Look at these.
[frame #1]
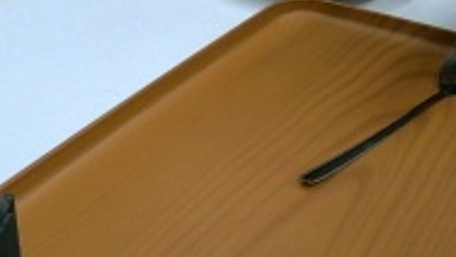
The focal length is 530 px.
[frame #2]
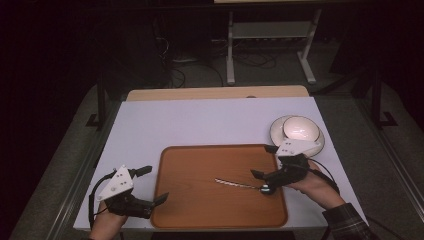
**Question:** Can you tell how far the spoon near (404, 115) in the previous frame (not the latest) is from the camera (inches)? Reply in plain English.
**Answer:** Judging by eye, the spoon near (404, 115) in the previous frame (not the latest) is 13.2 in from the camera.

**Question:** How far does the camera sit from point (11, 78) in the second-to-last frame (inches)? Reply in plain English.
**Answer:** The range from the camera to point (11, 78) in the second-to-last frame is 15.1 in.

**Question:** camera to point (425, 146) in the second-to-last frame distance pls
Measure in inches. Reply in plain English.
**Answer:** Point (425, 146) in the second-to-last frame has a depth from the camera of 12.3 in.

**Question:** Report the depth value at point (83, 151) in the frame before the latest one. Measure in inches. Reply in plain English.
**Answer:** The camera is separated from point (83, 151) in the frame before the latest one by 12.0 in.

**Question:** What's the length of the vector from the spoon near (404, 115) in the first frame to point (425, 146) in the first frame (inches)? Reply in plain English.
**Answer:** Measured point to point, the spoon near (404, 115) in the first frame and point (425, 146) in the first frame are 1.2 in apart.

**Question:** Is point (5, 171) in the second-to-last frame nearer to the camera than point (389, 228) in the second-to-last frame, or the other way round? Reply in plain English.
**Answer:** Of point (389, 228) in the second-to-last frame and point (5, 171) in the second-to-last frame, the lower depth value goes to point (389, 228) in the second-to-last frame.

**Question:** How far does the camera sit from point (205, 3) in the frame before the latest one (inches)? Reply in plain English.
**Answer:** Point (205, 3) in the frame before the latest one has a depth from the camera of 18.9 in.

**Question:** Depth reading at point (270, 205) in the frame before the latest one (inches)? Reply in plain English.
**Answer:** The camera is separated from point (270, 205) in the frame before the latest one by 10.8 in.

